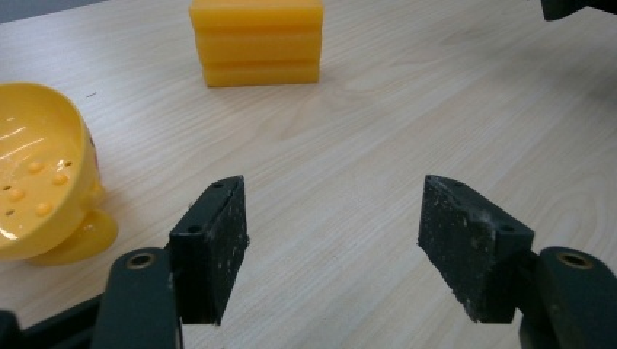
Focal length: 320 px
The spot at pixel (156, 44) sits 34.0cm from the camera.
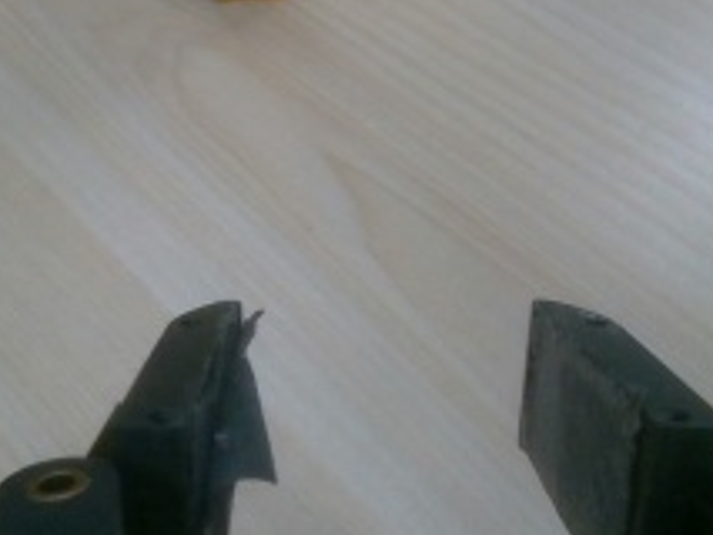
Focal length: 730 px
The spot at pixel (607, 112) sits 24.9cm from the camera.
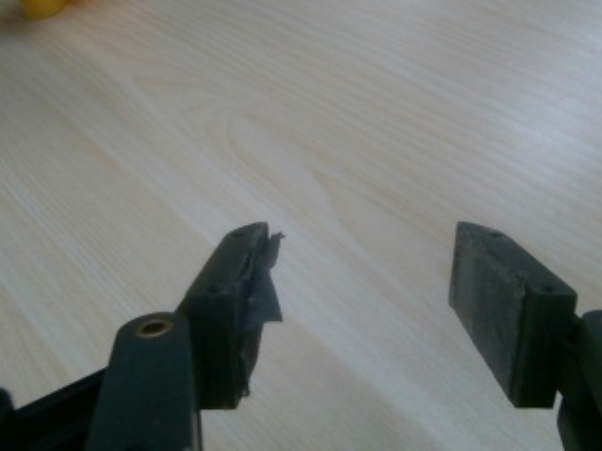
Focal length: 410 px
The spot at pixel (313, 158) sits 24.0cm from the camera.
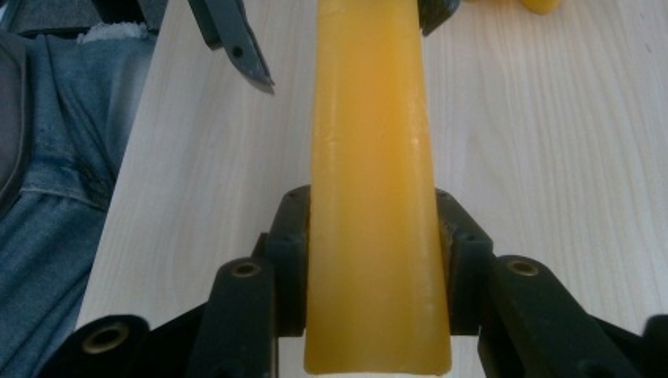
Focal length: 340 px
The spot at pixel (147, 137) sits 23.7cm from the camera.
